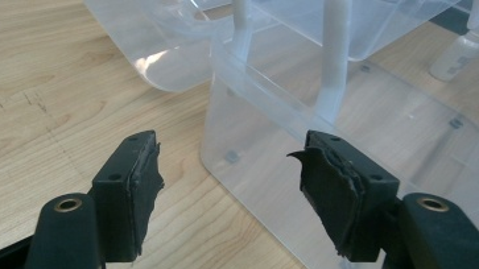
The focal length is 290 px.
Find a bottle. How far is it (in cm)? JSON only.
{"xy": [463, 50], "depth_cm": 35.6}
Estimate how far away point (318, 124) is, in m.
0.127
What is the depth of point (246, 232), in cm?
20.4
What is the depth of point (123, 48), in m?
0.302
